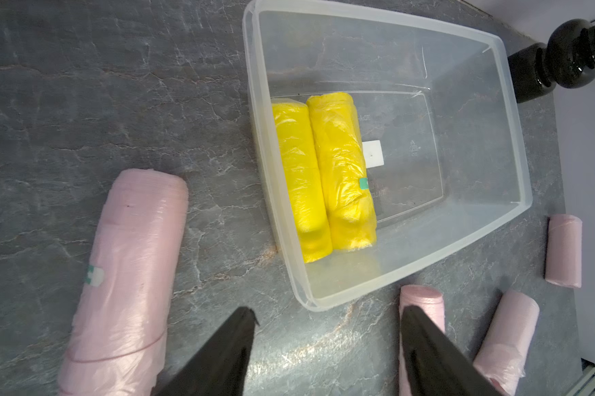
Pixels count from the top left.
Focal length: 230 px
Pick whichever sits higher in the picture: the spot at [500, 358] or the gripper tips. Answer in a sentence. The gripper tips are higher in the picture.
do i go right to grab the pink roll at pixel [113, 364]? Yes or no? no
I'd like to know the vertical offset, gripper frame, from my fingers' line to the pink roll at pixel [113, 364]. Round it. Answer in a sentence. I'd say 6 centimetres down.
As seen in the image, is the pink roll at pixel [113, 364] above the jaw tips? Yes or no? No.
